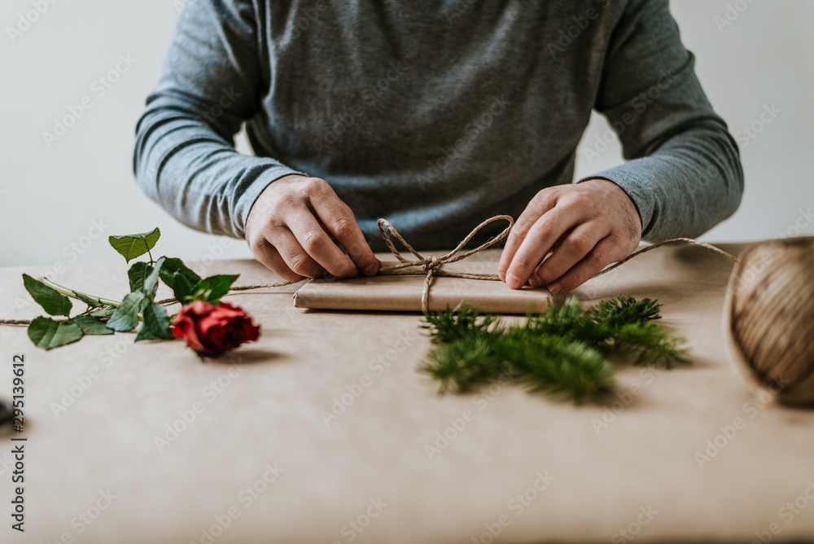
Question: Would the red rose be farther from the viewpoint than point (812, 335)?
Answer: Yes.

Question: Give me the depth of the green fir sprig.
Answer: 52.9 cm.

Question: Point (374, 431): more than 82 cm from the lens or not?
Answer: No.

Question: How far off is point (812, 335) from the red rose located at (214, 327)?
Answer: 42.3 cm.

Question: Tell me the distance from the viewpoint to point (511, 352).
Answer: 53.0 cm.

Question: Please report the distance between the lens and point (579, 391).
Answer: 49.2 cm.

